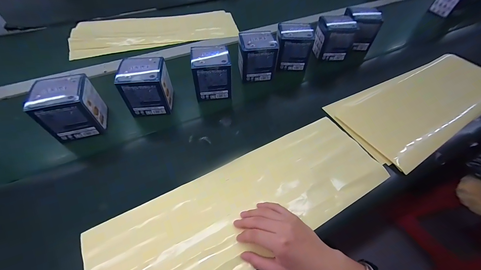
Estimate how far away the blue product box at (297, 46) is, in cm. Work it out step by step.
Edges: (295, 23), (295, 70)
True span ≈ 12.6 cm
Apparent span = 70 - 23 = 47 px
Focal length ≈ 210 px
Distance from the camera = focal length · true span / apparent span = 210 · 12.6 / 47 = 56.3 cm
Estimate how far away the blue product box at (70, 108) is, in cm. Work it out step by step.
Edges: (23, 108), (107, 108)
True span ≈ 15.8 cm
Apparent span = 107 - 23 = 84 px
Distance from the camera = focal length · true span / apparent span = 210 · 15.8 / 84 = 39.5 cm
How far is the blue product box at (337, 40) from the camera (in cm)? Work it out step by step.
Edges: (335, 15), (334, 61)
True span ≈ 12.6 cm
Apparent span = √((335 - 334)² + (61 - 15)²) = 46 px
Distance from the camera = focal length · true span / apparent span = 210 · 12.6 / 46 = 57.5 cm
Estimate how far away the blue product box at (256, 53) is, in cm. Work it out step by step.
Edges: (258, 31), (258, 81)
True span ≈ 12.4 cm
Apparent span = 81 - 31 = 50 px
Distance from the camera = focal length · true span / apparent span = 210 · 12.4 / 50 = 52.1 cm
